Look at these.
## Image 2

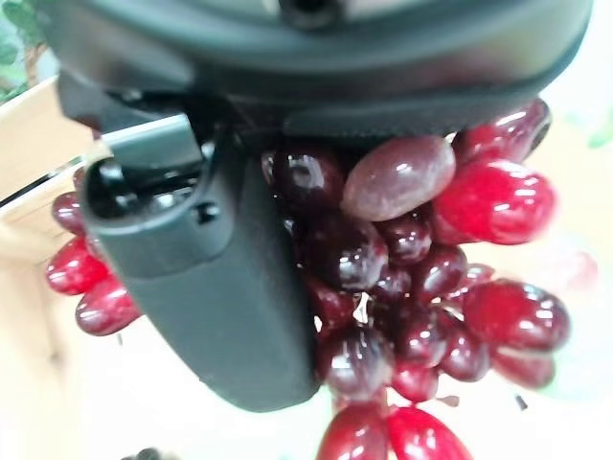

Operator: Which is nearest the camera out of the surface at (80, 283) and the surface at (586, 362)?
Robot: the surface at (80, 283)
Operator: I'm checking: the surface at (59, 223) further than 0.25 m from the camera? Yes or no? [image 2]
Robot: no
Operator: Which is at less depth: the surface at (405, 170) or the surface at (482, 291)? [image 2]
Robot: the surface at (405, 170)
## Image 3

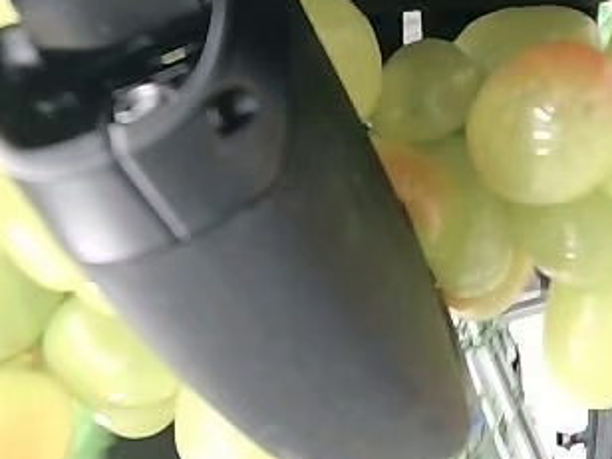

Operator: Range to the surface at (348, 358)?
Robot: ~0.068 m
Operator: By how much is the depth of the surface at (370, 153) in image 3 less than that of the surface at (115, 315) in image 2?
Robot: 0.027 m
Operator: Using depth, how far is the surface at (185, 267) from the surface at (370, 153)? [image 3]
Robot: ~0.024 m
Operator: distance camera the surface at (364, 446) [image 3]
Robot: ~0.078 m
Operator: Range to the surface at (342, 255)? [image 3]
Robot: ~0.062 m
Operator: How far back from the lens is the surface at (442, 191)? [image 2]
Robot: ~0.085 m
